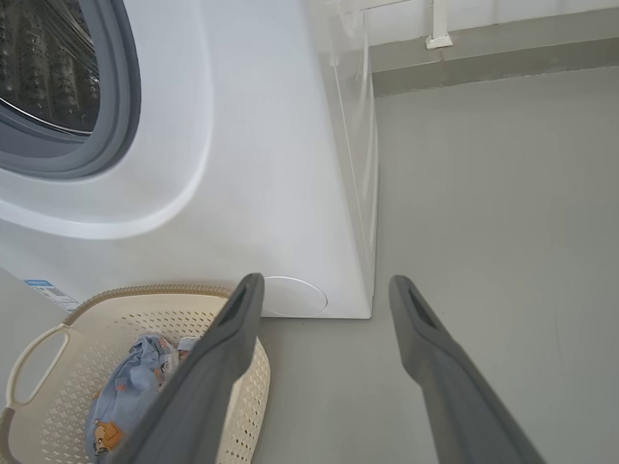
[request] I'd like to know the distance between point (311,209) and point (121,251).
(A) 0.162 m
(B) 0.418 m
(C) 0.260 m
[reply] C
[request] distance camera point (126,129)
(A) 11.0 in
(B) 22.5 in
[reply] A
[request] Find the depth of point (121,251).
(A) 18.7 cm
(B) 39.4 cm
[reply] B
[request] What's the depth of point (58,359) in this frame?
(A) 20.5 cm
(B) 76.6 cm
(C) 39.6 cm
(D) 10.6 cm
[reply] C
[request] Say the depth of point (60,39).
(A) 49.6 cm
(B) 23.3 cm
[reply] A
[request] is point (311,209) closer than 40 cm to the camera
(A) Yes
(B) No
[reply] A
